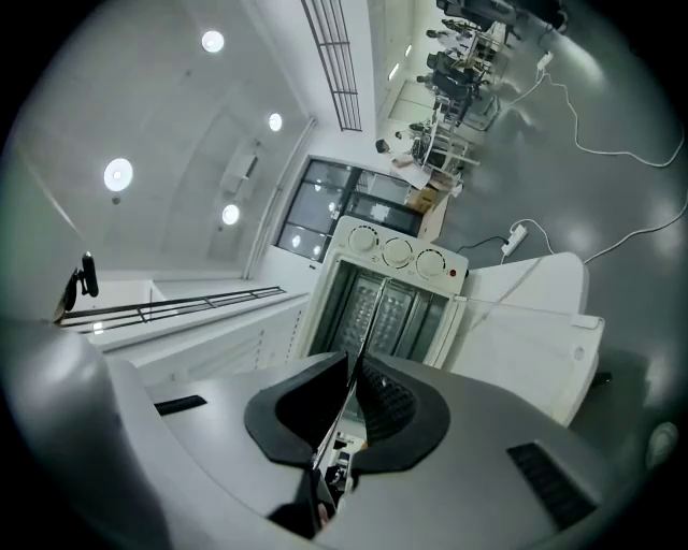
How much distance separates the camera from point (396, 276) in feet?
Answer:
I'd estimate 0.9 feet.
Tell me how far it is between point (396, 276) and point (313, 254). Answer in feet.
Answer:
Roughly 15.4 feet in a straight line.
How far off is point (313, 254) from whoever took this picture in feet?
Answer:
Somewhere near 15.6 feet.
